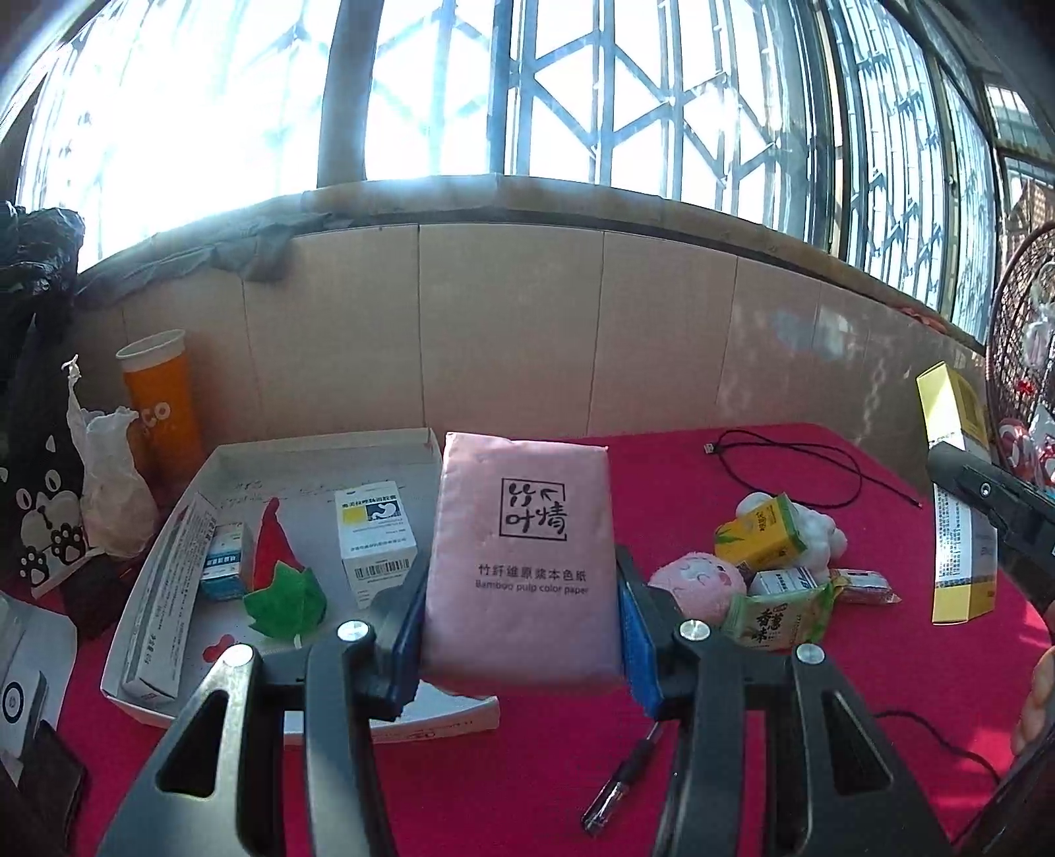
If the fingers spread to 0.06 metres, is the pink tissue pack narrow enough for them? (Y/N)
Answer: Y
The yellow carton at (x=763, y=536) stays put while the white tray at (x=302, y=471) is moved to it. Is that move closer to the camera or farther from the camera?
Answer: Closer
Moving the pink tissue pack toward the yellow carton at (x=763, y=536): is that a move to the left or to the right in this view?
Answer: Right
When the white tray at (x=302, y=471) is moved to the pink tissue pack, does it go right or left in the photo?
Answer: Right
If the pink tissue pack stays put, does the yellow carton at (x=763, y=536) need a nudge closer to the camera or farther from the camera to meet it?
Answer: Closer
